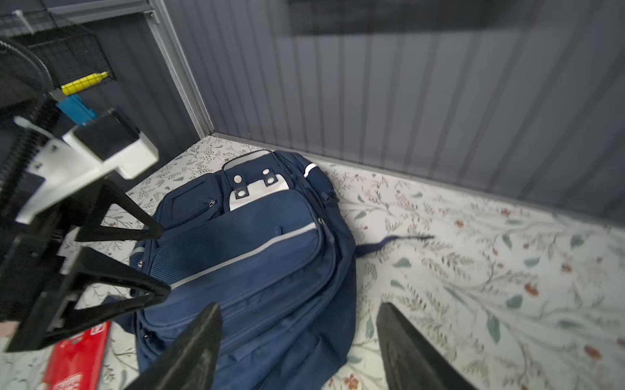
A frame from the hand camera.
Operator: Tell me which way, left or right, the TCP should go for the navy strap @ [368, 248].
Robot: Right.
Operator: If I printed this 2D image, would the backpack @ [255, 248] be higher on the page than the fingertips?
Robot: Yes.
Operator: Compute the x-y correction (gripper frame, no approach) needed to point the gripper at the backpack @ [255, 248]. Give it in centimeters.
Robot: 7.2 cm left, then 11.6 cm down.
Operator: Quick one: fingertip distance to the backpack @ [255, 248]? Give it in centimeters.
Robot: 22.7 cm.
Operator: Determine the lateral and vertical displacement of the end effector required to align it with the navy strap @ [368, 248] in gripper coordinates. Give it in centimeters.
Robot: 11.5 cm right, then 18.2 cm down.
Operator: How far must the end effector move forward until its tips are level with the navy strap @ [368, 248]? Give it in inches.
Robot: 10.3 in.
